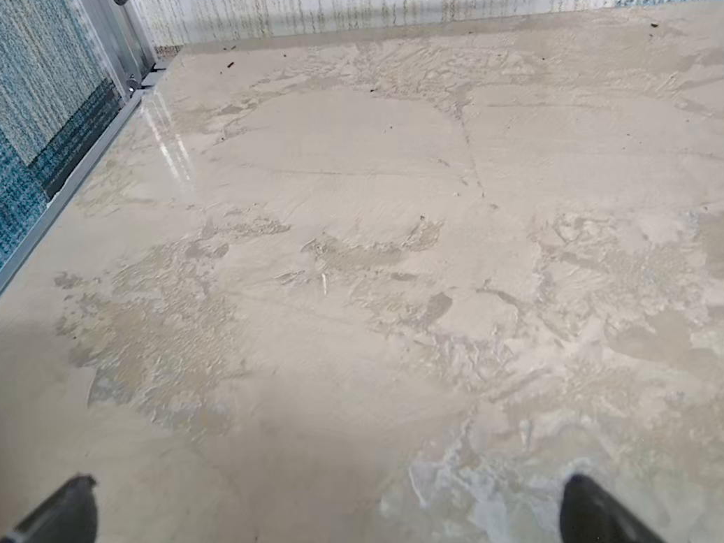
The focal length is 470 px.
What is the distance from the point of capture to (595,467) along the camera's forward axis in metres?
0.170

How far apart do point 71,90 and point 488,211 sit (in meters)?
0.365

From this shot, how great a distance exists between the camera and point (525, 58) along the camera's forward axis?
339mm

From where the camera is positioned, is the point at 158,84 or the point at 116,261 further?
the point at 158,84

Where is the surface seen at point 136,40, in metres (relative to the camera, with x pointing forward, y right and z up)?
(0.431, -0.222, 0.214)

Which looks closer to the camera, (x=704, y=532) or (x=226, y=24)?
(x=704, y=532)

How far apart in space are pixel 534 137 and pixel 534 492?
0.191m

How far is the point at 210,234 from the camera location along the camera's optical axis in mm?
260

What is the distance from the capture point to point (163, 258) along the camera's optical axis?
0.253m

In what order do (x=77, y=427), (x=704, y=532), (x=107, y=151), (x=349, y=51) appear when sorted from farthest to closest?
1. (x=349, y=51)
2. (x=107, y=151)
3. (x=77, y=427)
4. (x=704, y=532)

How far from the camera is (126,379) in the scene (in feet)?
0.686

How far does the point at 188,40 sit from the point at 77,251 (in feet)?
0.844

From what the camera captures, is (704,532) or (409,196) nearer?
(704,532)

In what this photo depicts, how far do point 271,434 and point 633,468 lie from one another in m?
0.128

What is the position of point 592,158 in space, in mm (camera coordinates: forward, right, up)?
(267, 128, 60)

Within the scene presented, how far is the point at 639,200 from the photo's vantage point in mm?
244

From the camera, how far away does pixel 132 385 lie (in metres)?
0.207

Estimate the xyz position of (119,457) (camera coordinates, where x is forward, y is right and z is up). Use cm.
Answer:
(18.8, -9.7, -6.9)

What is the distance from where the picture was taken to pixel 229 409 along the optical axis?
196 millimetres

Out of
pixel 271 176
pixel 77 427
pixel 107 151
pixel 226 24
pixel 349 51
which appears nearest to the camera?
pixel 77 427

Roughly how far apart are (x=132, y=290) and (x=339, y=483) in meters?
0.145

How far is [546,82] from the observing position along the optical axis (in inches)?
12.45

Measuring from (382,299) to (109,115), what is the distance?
0.363 metres
